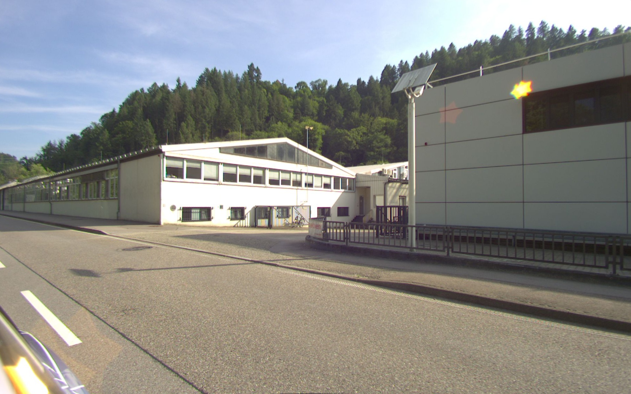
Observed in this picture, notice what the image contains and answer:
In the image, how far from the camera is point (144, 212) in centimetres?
2001

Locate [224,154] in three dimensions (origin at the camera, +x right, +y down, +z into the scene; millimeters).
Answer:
(-5755, -2692, 21854)

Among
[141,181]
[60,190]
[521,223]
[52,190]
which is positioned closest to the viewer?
[521,223]

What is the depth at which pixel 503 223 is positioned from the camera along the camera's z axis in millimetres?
13321

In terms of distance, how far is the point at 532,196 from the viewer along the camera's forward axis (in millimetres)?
12699

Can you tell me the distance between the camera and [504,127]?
13391 mm

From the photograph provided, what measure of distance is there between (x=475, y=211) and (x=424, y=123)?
15.0ft

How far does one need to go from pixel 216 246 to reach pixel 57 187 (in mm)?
34266

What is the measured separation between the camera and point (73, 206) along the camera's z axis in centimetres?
3056

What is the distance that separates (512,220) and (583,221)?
2.20 metres

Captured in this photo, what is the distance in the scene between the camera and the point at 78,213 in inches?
1159

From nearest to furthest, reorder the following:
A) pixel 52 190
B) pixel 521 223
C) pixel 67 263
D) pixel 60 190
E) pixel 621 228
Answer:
pixel 67 263 < pixel 621 228 < pixel 521 223 < pixel 60 190 < pixel 52 190

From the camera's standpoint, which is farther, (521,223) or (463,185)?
(463,185)

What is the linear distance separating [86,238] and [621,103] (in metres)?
20.5

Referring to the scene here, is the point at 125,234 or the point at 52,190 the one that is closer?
the point at 125,234

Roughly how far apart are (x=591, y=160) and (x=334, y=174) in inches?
811

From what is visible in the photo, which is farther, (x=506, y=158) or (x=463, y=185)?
(x=463, y=185)

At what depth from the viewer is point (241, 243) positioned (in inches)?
426

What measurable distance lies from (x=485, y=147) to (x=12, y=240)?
19.5 m

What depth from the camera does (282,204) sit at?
25.8 meters

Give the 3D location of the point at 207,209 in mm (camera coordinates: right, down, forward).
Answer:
(-6621, 844, 21052)

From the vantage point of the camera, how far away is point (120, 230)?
51.9ft

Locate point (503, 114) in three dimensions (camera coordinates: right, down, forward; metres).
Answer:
(7.90, -3.24, 13.42)
